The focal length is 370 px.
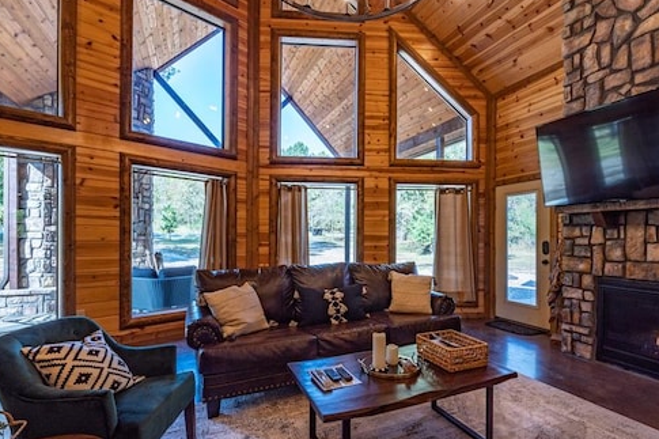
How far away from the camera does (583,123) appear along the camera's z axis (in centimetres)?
335

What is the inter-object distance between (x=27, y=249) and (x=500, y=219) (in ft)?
19.0

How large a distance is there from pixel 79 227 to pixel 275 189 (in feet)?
7.38

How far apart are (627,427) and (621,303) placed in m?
1.50

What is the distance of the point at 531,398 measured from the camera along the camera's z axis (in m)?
2.69

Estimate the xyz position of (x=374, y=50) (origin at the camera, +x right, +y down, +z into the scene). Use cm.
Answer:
(67, -243, 548)

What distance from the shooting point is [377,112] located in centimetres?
543

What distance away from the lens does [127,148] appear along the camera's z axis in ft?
14.2

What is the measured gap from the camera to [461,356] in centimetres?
218

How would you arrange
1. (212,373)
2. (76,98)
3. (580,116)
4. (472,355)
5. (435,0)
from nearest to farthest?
(472,355) < (212,373) < (580,116) < (76,98) < (435,0)

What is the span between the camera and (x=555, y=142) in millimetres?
3631

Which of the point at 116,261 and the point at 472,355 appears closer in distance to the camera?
the point at 472,355

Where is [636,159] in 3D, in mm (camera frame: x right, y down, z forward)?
(2597, -502, 2965)

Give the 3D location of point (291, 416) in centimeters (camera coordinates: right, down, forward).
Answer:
(-26, 140, 258)

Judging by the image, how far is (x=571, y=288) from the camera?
3.76 metres

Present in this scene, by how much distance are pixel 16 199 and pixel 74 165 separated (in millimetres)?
634

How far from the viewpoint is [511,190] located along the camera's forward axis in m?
5.16

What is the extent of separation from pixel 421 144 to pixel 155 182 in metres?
3.69

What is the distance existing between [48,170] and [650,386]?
6021 millimetres

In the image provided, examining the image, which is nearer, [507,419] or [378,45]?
[507,419]

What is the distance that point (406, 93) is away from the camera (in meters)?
5.66

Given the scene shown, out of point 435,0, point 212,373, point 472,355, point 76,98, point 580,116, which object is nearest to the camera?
point 472,355
